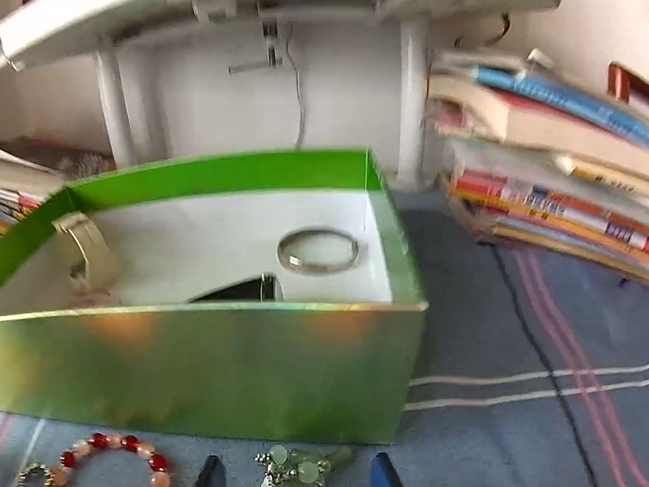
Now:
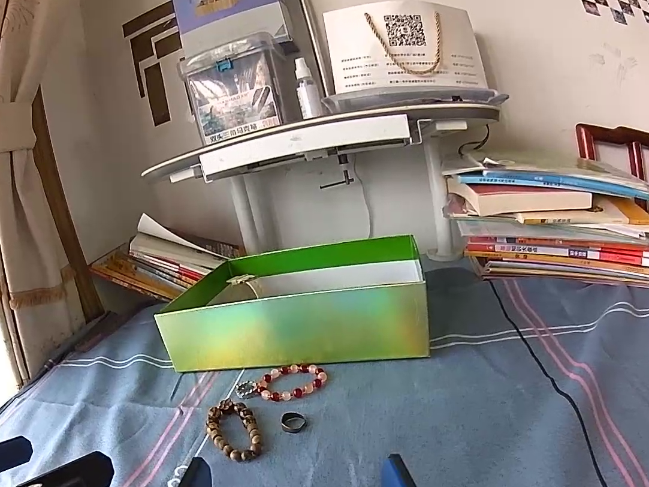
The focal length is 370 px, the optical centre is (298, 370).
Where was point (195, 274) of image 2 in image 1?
[38, 204]
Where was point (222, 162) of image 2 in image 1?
[30, 28]
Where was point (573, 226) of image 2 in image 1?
[629, 197]
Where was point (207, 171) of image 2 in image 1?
[8, 49]
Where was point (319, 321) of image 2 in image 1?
[142, 368]
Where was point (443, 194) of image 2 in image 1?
[420, 97]
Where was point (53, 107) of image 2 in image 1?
out of view
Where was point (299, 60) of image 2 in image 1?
out of view
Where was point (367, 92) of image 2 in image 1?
out of view
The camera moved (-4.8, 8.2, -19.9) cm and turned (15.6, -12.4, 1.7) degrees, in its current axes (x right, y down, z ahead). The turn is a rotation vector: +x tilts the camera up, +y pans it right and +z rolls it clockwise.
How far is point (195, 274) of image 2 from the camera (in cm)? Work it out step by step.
Same point in image 1: (38, 204)
Lens distortion: too large to triangulate
Estimated depth ≈ 61.7 cm
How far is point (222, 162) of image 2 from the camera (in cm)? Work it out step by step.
Same point in image 1: (30, 28)
Lens distortion: too large to triangulate
Estimated depth ≈ 38.3 cm
